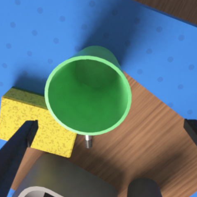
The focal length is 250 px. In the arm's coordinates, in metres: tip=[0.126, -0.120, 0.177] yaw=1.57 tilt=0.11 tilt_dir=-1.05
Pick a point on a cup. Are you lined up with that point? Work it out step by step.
Cup: pixel (88, 92)
Where the gripper would land: (114, 64)
Error right in the image: about -0.031 m
Error up in the image: about -0.050 m
Image right, in the arm's axes = (cos(yaw), sin(yaw)) = (cos(1.57), sin(1.57)) = (0.001, 1.000)
Image up, in the arm's axes = (-sin(yaw), cos(yaw)) = (-1.000, 0.001)
Move = error right * image right + error up * image up = -0.031 * (0.001, 1.000) + (-0.050) * (-1.000, 0.001) = (0.050, -0.031) m
Target = tip + move = (0.126, -0.120) + (0.050, -0.031) = (0.176, -0.151) m
Distance to move = sqrt(0.050^2 + (-0.031)^2) = 0.059 m
Lined up (within 0.02 m)? 0.059 >= 0.02, so no
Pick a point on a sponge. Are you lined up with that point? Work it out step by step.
Sponge: pixel (33, 109)
Where the gripper would land: (114, 64)
Error right in the image: about -0.099 m
Error up in the image: about -0.067 m
Image right, in the arm's axes = (cos(yaw), sin(yaw)) = (cos(1.57), sin(1.57)) = (0.001, 1.000)
Image up, in the arm's axes = (-sin(yaw), cos(yaw)) = (-1.000, 0.001)
Move = error right * image right + error up * image up = -0.099 * (0.001, 1.000) + (-0.067) * (-1.000, 0.001) = (0.067, -0.099) m
Target = tip + move = (0.126, -0.120) + (0.067, -0.099) = (0.193, -0.219) m
Distance to move = sqrt(0.067^2 + (-0.099)^2) = 0.120 m
Lined up (within 0.02 m)? 0.120 >= 0.02, so no
